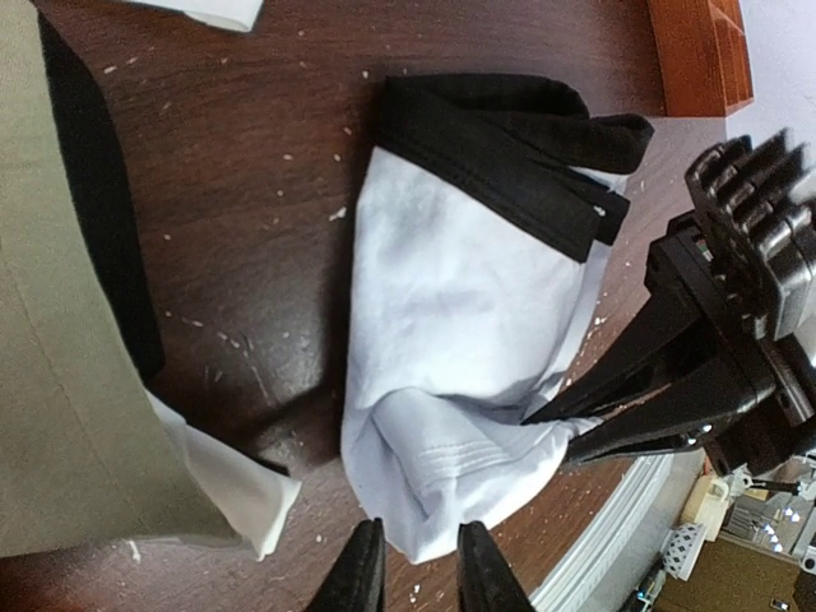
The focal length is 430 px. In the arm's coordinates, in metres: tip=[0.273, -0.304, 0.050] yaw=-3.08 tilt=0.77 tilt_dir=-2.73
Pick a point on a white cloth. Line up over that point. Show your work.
White cloth: pixel (472, 313)
Spot straight below the gripper: (371, 499)
Gap right in the image ≈ 0.039 m
Gap up in the image ≈ 0.047 m
Image right, in the arm's axes = (cos(yaw), sin(yaw)) = (cos(-3.08), sin(-3.08)) = (-0.998, -0.062)
Image up, in the arm's axes = (-sin(yaw), cos(yaw)) = (0.062, -0.998)
Move = gap right · image right + gap up · image up = 0.039 · (-0.998, -0.062) + 0.047 · (0.062, -0.998) = (-0.036, -0.049) m
New position = tip + move = (0.273, -0.304) + (-0.036, -0.049) = (0.237, -0.353) m
Distance to move = √((-0.036)² + (-0.049)²) = 0.061 m
Lined up before moving (within 0.02 m)? 0.061 ≥ 0.02, so no
